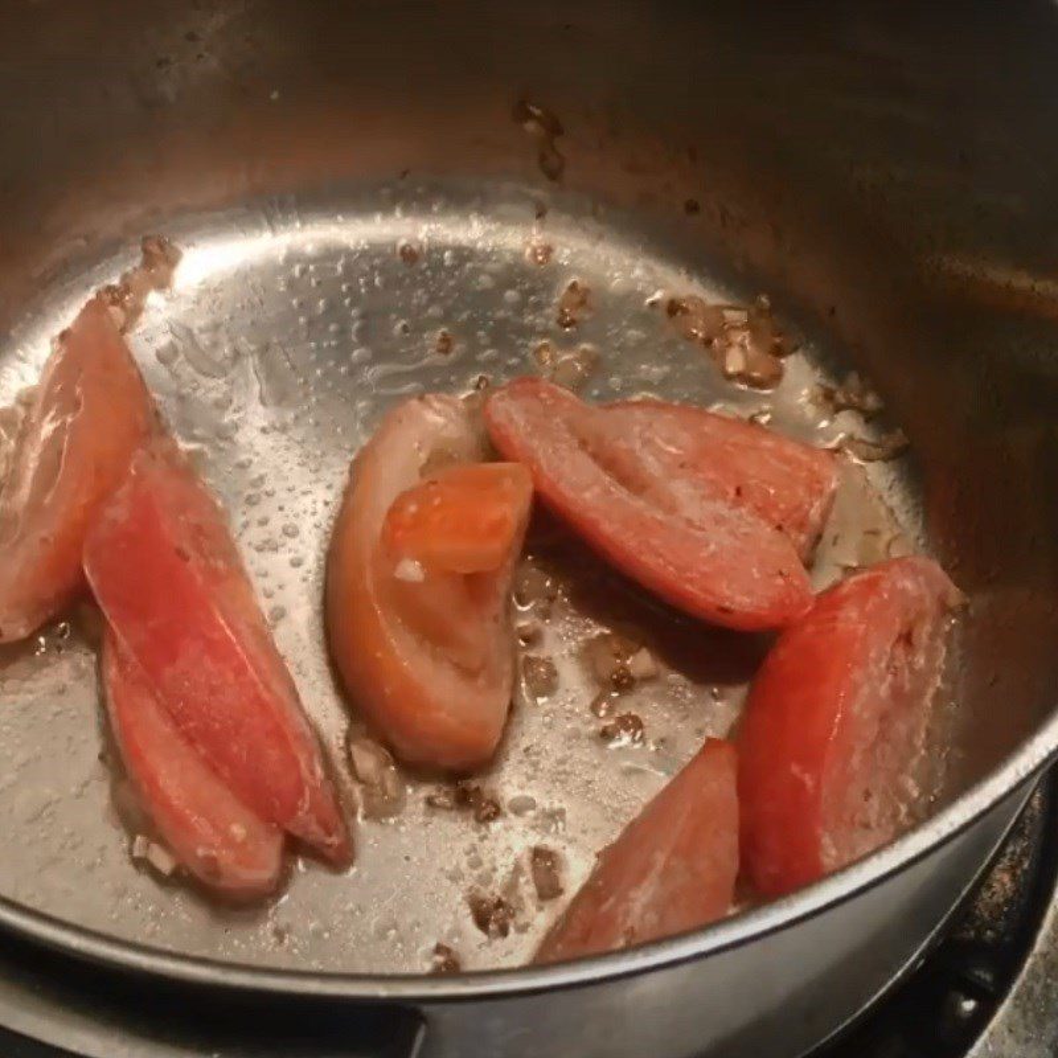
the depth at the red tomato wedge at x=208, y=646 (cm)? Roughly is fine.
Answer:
29 centimeters.
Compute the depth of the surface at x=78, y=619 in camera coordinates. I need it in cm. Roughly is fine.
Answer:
31 centimeters.
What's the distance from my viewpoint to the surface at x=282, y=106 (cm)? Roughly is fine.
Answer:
36 centimeters.
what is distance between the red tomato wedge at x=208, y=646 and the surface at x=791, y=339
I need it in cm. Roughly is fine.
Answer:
11 centimeters.
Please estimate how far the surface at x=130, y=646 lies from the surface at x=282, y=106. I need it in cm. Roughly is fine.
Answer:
11 centimeters.
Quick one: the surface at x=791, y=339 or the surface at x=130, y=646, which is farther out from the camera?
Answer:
The surface at x=791, y=339.
